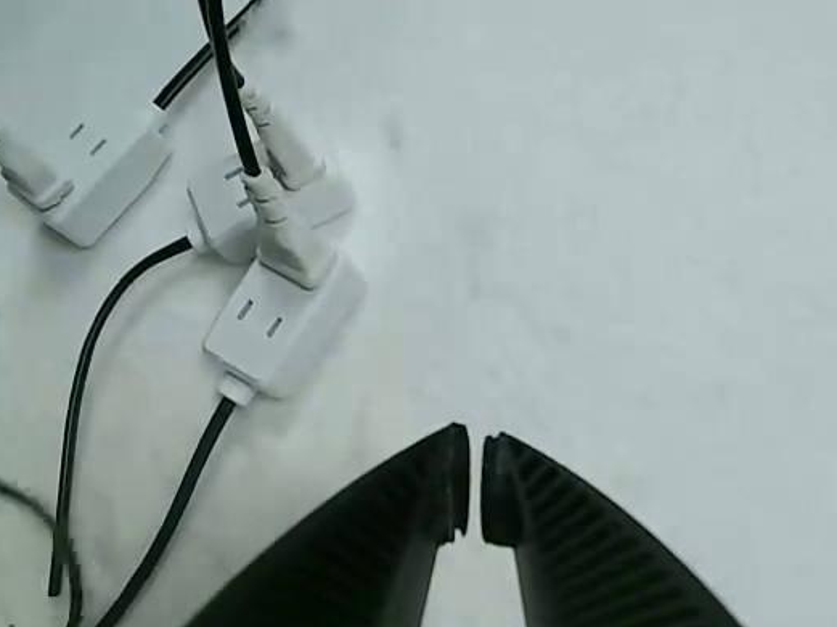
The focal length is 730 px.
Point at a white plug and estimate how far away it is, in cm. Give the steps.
Position in the image: (79, 174)
Opposite edges: (77, 122), (97, 238)
Size in pixels = sqrt((97 - 77)^2 + (238 - 122)^2) = 118 px
Physical size ≈ 4.0 cm
Distance = focal length * physical size / size in pixels = 730 * 4.0 / 118 = 24.7 cm
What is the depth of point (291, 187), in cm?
23.4
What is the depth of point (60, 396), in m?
0.252
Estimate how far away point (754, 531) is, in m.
0.204
